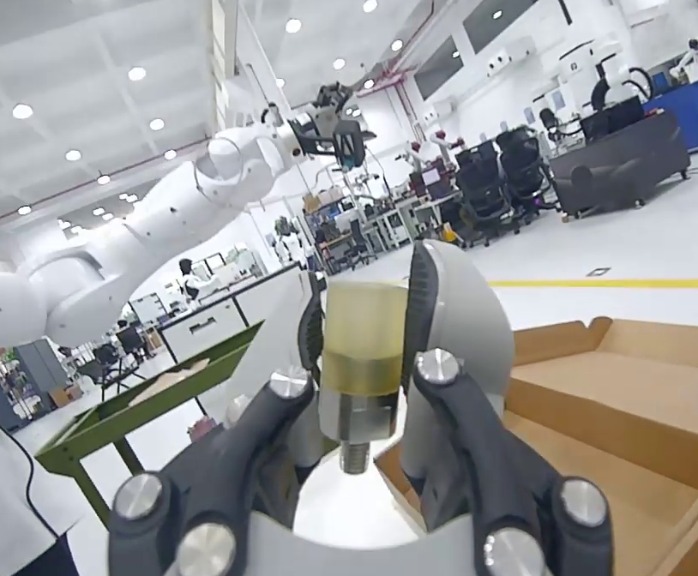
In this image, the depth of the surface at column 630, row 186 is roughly 2.91 metres.
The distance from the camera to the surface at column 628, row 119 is 2.93 metres.
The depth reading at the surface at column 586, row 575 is 0.06 metres.
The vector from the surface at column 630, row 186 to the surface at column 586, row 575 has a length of 3.62 metres.
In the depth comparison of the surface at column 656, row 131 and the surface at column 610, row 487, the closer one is the surface at column 610, row 487.
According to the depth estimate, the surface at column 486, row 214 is 4.03 metres from the camera.
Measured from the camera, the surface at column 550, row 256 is 2.99 metres away.
